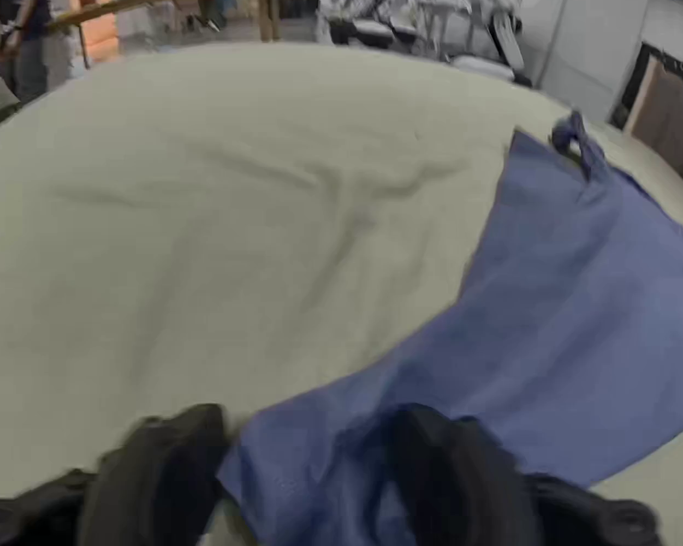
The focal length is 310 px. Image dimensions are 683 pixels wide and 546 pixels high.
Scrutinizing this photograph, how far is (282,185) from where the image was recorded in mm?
200

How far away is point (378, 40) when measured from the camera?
2.81 m

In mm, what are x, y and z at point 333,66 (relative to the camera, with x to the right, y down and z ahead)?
(-6, -355, 460)

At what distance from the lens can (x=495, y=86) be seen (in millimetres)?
587

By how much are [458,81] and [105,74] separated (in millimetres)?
761

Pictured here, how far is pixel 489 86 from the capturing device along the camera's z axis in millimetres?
566

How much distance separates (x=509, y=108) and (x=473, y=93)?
0.235 ft

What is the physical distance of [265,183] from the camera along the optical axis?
0.20 metres

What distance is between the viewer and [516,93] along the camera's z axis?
595 mm

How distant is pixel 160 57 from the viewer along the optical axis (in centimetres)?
53.3

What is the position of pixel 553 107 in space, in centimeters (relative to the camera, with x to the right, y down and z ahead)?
(55.2, -41.6, 60.6)

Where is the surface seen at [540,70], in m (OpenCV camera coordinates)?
(2.147, -2.103, 2.389)

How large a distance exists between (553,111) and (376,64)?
0.44 m

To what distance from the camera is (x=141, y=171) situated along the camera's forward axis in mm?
202

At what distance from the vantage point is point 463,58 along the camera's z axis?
1873 mm
